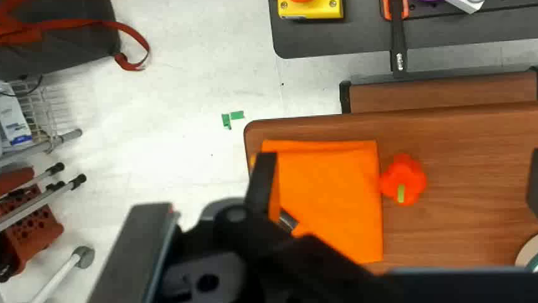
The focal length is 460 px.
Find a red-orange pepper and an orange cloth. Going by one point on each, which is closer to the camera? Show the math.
Red-orange pepper: at (402, 181), depth ~ 50.8 cm
Orange cloth: at (327, 175), depth ~ 56.4 cm
Comparison: 50.8 < 56.4
Closer: red-orange pepper
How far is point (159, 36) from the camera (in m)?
1.441
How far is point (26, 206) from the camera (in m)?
1.433
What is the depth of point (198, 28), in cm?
141.2
